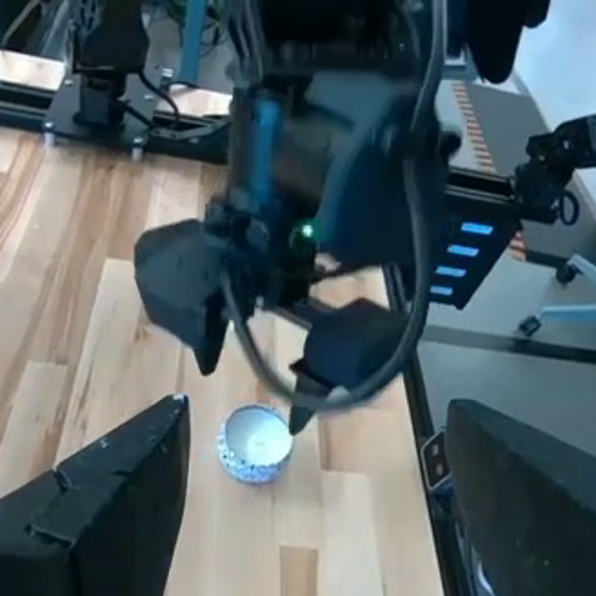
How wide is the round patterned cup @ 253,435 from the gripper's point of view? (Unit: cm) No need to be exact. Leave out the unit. 6
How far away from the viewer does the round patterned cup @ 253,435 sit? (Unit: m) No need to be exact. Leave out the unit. 0.50
